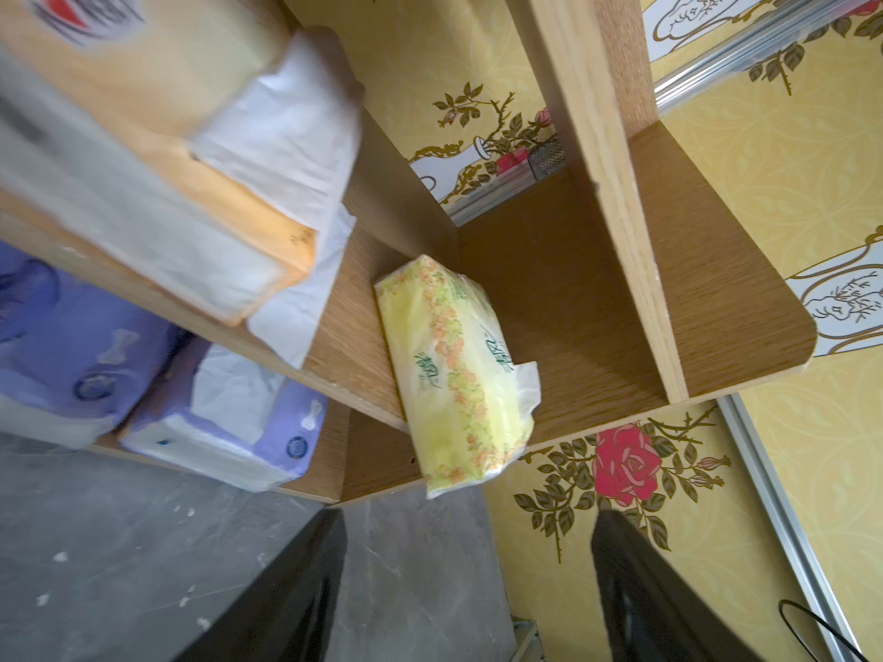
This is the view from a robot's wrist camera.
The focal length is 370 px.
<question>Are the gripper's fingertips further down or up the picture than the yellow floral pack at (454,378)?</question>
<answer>down</answer>
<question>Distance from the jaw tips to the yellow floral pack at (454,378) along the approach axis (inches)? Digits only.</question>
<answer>4.2</answer>
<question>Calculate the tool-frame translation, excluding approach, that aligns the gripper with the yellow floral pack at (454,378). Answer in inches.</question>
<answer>left by 0.2 and down by 1.2</answer>
